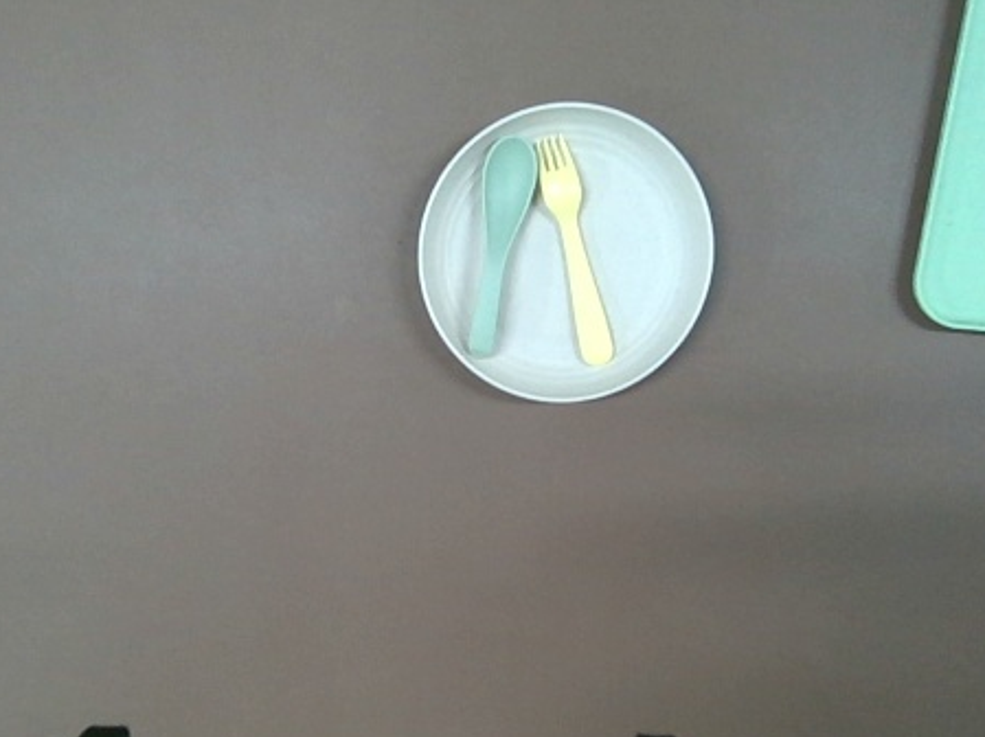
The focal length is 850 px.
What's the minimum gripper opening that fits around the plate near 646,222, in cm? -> 20.2 centimetres
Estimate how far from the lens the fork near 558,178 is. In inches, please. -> 22.7 inches
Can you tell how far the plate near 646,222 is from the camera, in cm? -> 59.1 centimetres
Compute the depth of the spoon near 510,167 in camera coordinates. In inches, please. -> 22.6 inches
